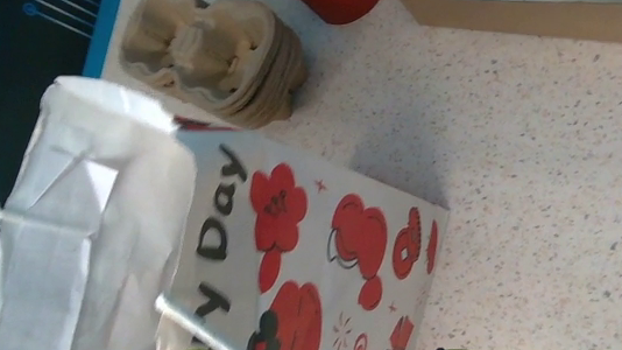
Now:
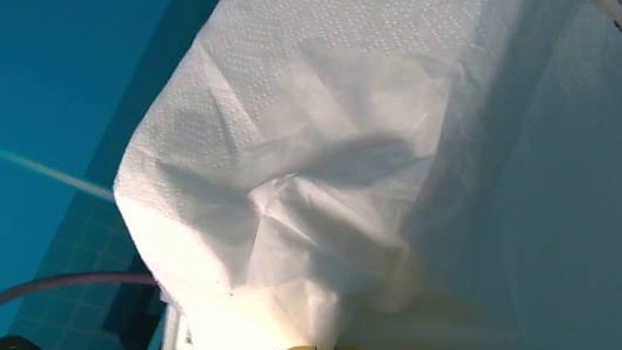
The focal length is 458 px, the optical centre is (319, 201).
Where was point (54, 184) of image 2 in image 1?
out of view
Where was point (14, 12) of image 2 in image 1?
out of view
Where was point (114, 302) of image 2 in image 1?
out of view
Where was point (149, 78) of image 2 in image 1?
out of view
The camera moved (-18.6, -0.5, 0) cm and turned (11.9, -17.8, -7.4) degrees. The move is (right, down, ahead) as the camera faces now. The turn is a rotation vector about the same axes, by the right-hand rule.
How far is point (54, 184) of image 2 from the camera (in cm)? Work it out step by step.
Same point in image 1: out of view, so can't triangulate
Estimated depth ≈ 60.3 cm
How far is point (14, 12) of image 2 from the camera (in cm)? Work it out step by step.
Same point in image 1: out of view, so can't triangulate
Estimated depth ≈ 55.8 cm
